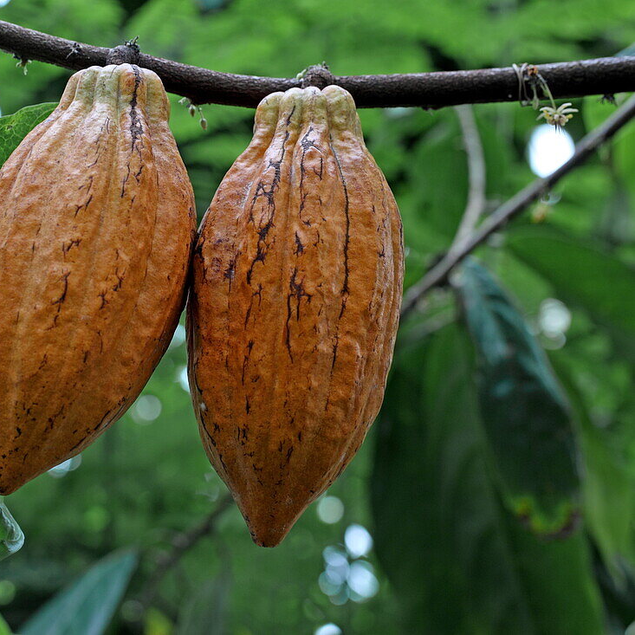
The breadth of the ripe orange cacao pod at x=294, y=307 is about 0.075 metres.
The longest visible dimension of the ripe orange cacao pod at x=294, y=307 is 0.165 metres.
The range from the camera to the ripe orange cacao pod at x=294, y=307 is 0.479 metres.
